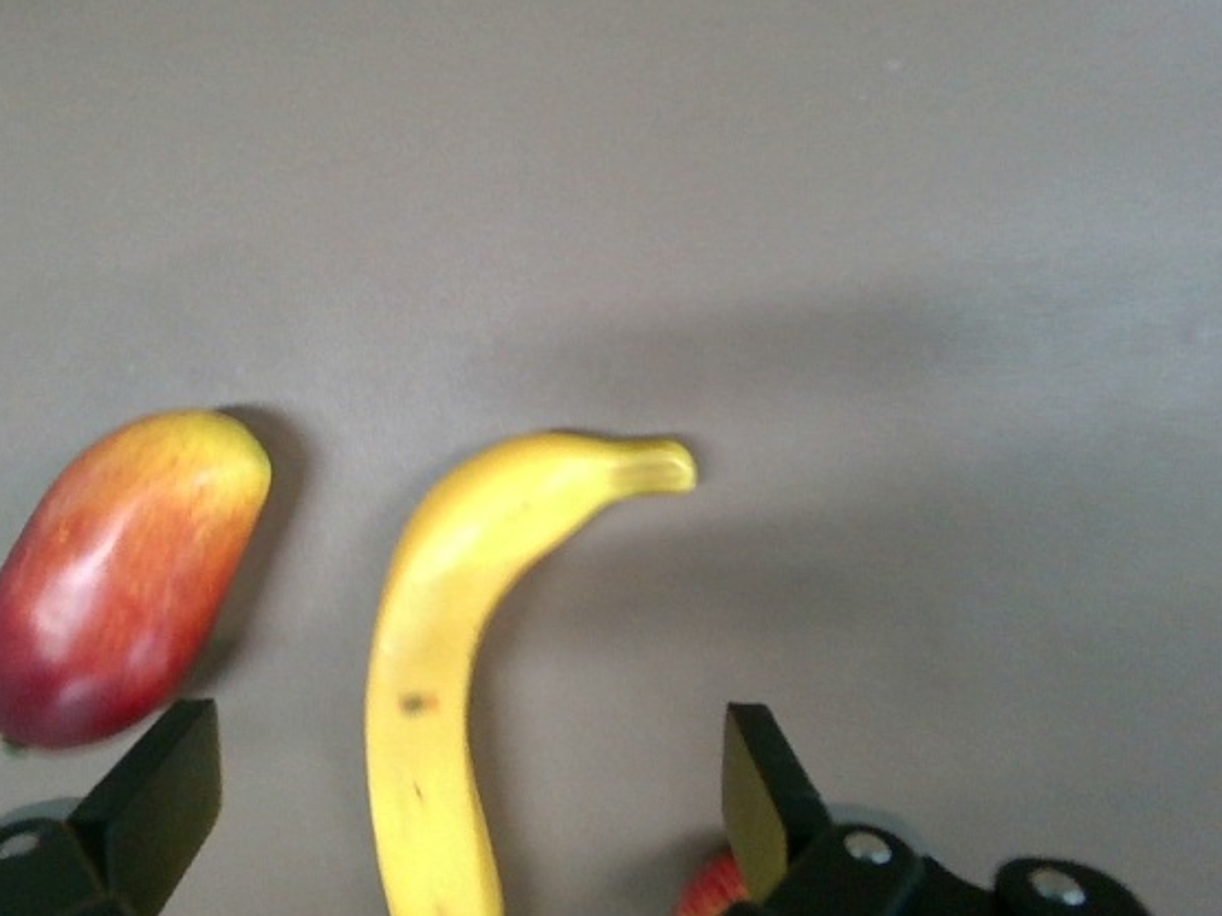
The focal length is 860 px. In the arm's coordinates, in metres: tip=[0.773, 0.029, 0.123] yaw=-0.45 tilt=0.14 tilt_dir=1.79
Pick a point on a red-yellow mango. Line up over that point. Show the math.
Red-yellow mango: at (117, 575)
Spot straight below the gripper: (527, 617)
Gap right in the image ≈ -0.112 m
Gap up in the image ≈ 0.023 m
Image right, in the arm's axes = (cos(yaw), sin(yaw)) = (cos(-0.45), sin(-0.45)) = (0.900, -0.435)
Image up, in the arm's axes = (-sin(yaw), cos(yaw)) = (0.435, 0.900)
Move = gap right × image right + gap up × image up = -0.112 × (0.900, -0.435) + 0.023 × (0.435, 0.900) = (-0.091, 0.069) m
New position = tip + move = (0.773, 0.029) + (-0.091, 0.069) = (0.682, 0.098) m
Distance to move = √((-0.091)² + 0.069²) = 0.114 m
Already lined up (within 0.02 m)? 0.114 ≥ 0.02, so no
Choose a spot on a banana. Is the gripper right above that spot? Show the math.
Banana: at (443, 661)
Spot straight below the gripper: (527, 617)
Gap right in the image ≈ -0.021 m
Gap up in the image ≈ -0.006 m
Image right, in the arm's axes = (cos(yaw), sin(yaw)) = (cos(-0.45), sin(-0.45)) = (0.900, -0.435)
Image up, in the arm's axes = (-sin(yaw), cos(yaw)) = (0.435, 0.900)
Move = gap right × image right + gap up × image up = -0.021 × (0.900, -0.435) + (-0.006) × (0.435, 0.900) = (-0.022, 0.004) m
New position = tip + move = (0.773, 0.029) + (-0.022, 0.004) = (0.751, 0.033) m
Distance to move = √((-0.022)² + 0.004²) = 0.022 m
Lined up (within 0.02 m)? 0.022 ≥ 0.02, so no
